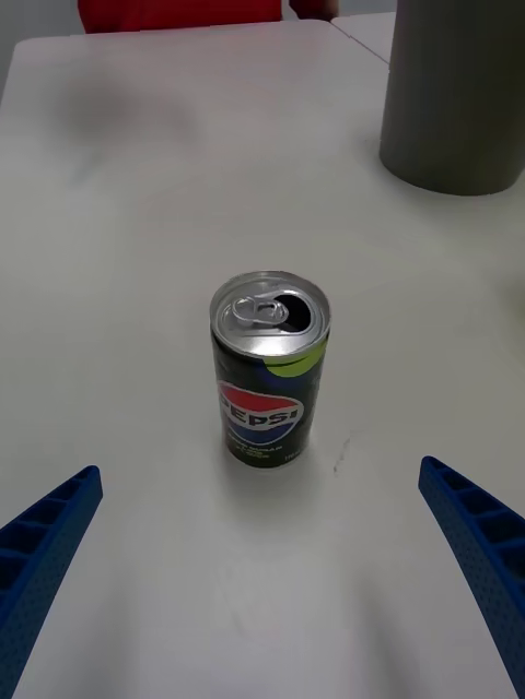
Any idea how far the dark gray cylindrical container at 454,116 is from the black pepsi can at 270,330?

34.0 centimetres.

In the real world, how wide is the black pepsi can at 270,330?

4.7 centimetres.

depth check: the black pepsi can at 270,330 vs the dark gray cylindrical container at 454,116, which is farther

The dark gray cylindrical container.

